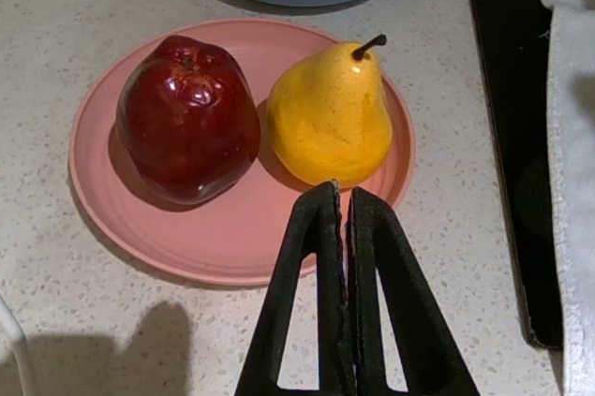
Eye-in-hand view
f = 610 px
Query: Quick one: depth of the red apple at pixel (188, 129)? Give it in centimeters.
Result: 29.1 cm
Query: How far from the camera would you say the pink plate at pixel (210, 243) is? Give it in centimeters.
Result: 33.6 cm
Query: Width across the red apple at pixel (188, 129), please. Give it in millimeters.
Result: 68 mm
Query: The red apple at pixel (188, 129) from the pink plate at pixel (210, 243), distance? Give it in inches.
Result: 2.8 in
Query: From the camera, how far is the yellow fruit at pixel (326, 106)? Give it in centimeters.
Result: 30.8 cm
